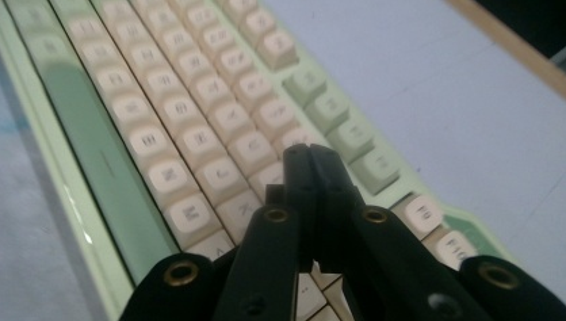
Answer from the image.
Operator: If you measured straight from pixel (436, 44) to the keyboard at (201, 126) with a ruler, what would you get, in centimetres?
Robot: ~24.4 centimetres
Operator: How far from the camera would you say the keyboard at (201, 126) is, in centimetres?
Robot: ~13.4 centimetres
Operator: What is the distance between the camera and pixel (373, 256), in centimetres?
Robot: ~6.1 centimetres
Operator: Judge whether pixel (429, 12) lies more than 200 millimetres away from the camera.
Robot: yes
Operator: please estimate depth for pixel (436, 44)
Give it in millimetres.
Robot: ~271 millimetres
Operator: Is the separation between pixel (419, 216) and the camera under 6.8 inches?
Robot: yes
